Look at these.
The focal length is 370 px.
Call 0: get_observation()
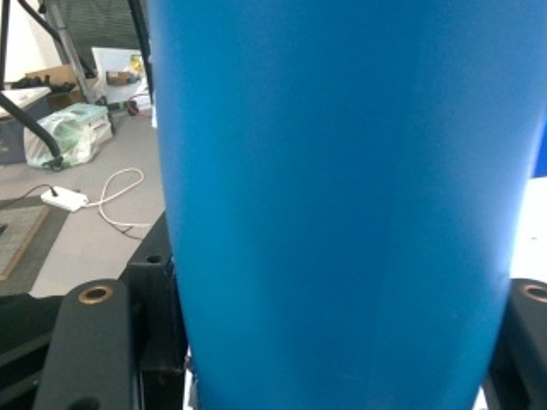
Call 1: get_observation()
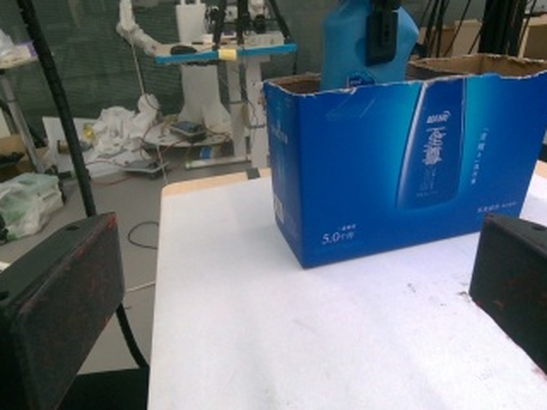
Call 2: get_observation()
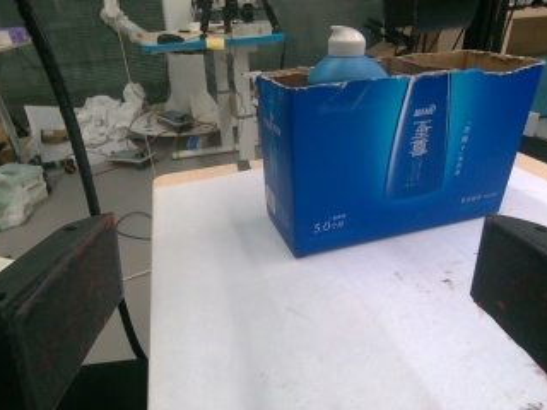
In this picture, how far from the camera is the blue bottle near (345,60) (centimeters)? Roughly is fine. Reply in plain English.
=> The camera is 44cm from the blue bottle near (345,60).
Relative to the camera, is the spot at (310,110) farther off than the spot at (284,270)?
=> no
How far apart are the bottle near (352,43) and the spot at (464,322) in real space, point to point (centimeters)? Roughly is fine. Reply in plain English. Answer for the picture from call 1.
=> About 30cm, straight-line.
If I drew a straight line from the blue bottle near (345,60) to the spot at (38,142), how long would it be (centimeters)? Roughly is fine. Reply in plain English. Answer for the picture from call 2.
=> Looks like 326cm.
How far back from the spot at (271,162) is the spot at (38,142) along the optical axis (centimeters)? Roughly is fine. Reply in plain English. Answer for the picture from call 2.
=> 250cm.
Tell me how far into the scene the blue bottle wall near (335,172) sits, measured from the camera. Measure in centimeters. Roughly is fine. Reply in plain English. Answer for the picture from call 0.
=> Somewhere near 4cm.
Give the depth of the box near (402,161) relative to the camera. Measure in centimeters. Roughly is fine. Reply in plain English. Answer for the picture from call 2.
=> It's 44cm away.
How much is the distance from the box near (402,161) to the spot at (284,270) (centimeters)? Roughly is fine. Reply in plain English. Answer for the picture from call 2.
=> About 19cm.
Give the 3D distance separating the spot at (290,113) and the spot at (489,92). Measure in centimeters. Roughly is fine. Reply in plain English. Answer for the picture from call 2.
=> It comes to 24cm.
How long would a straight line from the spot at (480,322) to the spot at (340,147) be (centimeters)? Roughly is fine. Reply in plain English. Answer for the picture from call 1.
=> I get 21cm.
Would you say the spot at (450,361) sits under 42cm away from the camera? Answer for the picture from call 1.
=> yes
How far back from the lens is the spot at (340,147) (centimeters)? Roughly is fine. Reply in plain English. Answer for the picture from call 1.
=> The camera is 39cm from the spot at (340,147).
